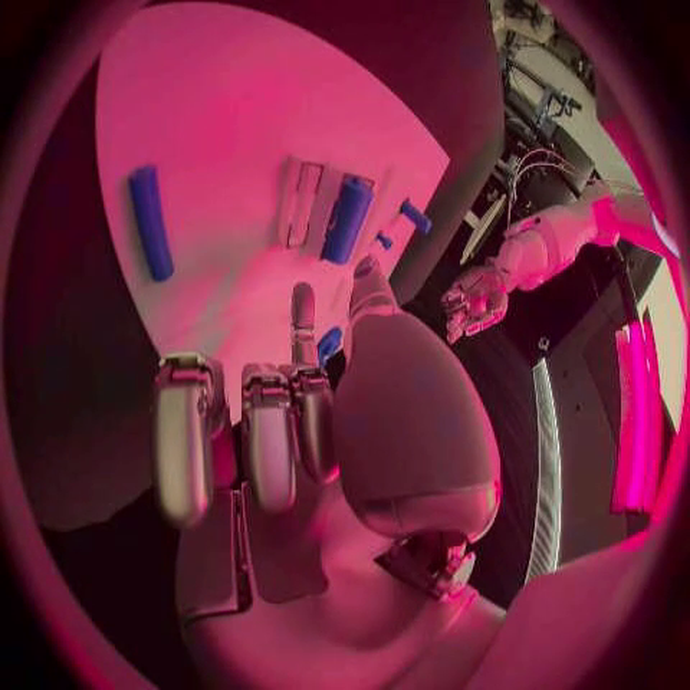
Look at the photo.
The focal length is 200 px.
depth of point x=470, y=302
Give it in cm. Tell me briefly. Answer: 31.7 centimetres or so.
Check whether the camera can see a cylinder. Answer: yep
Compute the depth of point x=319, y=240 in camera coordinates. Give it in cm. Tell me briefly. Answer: Looks like 15.5 centimetres.
